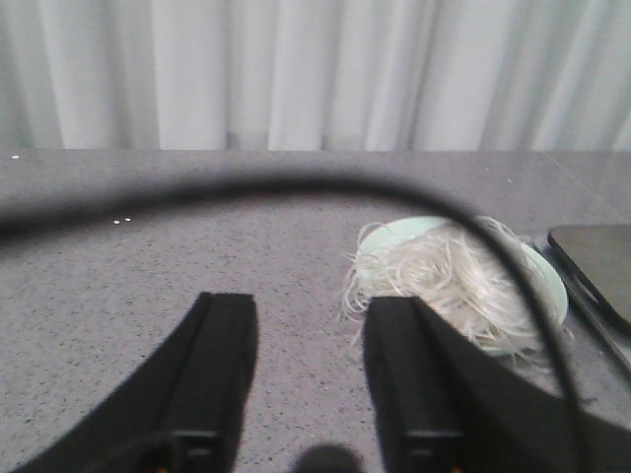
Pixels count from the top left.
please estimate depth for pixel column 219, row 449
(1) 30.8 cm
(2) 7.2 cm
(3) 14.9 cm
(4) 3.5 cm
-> 2
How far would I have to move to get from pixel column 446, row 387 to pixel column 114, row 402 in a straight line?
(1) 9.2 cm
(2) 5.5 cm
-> 2
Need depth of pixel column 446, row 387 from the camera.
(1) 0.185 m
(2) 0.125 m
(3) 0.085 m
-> 3
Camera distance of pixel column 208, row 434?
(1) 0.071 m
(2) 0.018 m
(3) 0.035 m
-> 1
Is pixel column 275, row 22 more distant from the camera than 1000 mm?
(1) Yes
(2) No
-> 2
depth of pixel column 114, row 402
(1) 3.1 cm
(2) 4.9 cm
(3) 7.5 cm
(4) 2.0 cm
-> 3
